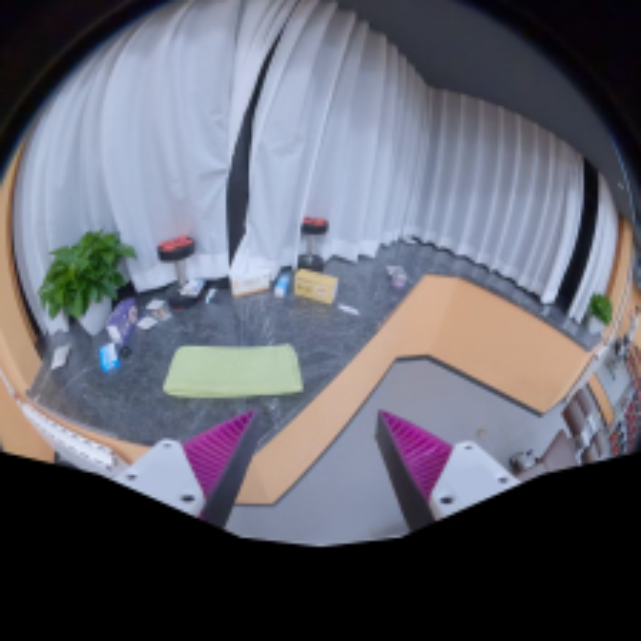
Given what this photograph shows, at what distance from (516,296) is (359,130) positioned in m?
1.61

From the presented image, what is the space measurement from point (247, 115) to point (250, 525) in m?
1.85

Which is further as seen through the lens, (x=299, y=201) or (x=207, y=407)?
(x=299, y=201)

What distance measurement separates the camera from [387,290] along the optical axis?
1.22 metres

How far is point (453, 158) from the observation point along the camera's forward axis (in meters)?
1.50

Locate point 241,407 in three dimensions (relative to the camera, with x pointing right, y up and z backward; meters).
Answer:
(-0.207, -0.231, -0.606)

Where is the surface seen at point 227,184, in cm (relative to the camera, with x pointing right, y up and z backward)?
(-35.6, 51.5, -80.7)

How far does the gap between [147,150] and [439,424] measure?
88.79 inches

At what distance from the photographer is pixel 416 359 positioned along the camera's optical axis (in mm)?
2114

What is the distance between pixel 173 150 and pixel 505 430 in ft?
8.87

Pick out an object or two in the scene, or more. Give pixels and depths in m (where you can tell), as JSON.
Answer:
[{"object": "grey worktop", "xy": [344, 350], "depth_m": 0.833}, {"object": "plant", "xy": [87, 279]}]

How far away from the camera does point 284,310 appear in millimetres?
982

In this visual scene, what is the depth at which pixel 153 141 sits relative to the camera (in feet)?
1.73

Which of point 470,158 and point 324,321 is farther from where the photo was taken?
point 470,158

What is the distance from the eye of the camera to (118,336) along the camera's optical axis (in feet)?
2.21

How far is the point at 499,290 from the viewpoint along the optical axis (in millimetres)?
1490

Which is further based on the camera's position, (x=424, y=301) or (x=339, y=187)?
(x=424, y=301)

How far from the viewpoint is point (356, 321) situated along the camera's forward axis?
97.1cm
